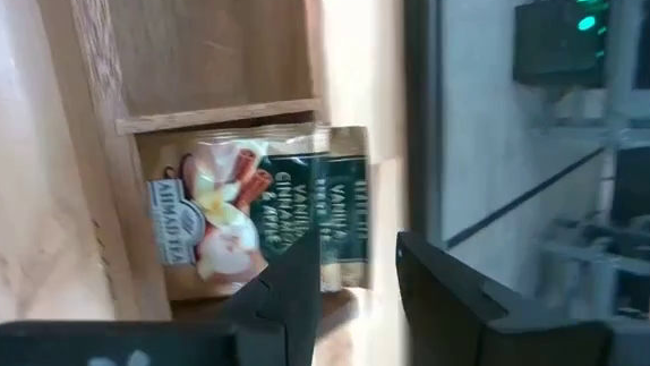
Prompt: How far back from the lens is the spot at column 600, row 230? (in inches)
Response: Estimated at 121.6 in.

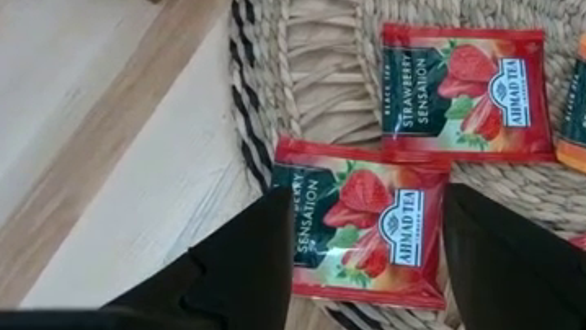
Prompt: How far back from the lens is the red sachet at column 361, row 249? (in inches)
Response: Estimated at 8.5 in.

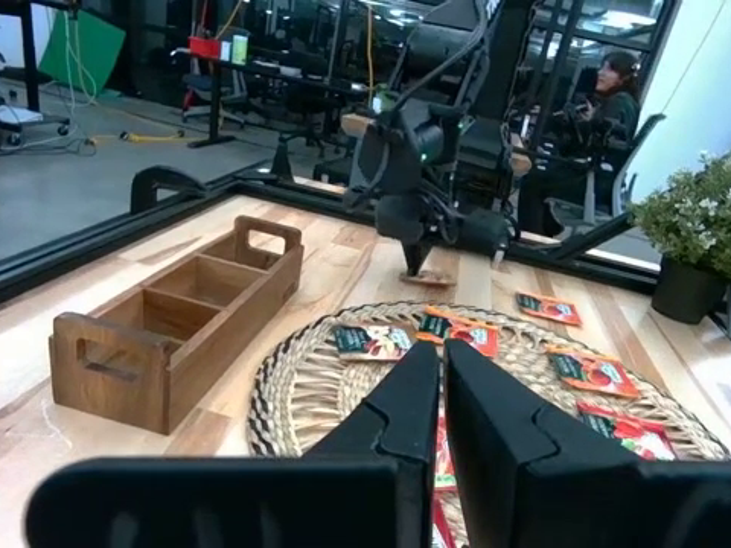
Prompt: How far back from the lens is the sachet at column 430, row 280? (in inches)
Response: Estimated at 26.6 in.

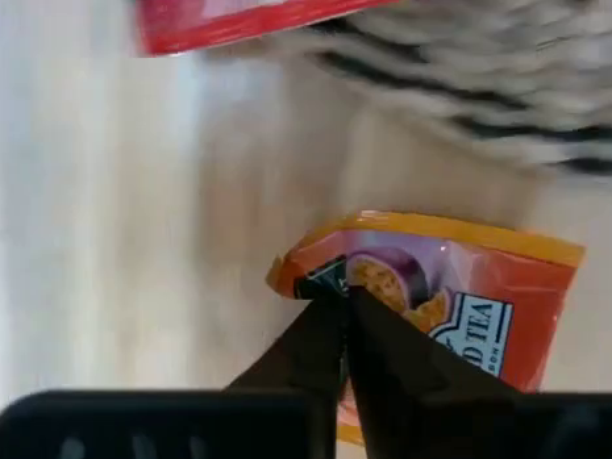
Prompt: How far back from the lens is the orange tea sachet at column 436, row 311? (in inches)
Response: Estimated at 3.7 in.

